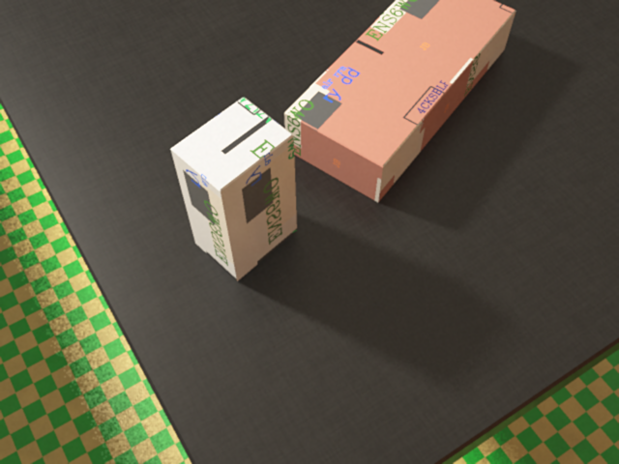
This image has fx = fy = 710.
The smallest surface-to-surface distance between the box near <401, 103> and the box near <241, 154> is 4.2 centimetres.
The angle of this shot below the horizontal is 57 deg.
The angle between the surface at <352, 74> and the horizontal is 0 deg.
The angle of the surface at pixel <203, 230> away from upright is 0 deg.
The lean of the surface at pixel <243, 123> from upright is 90 deg.
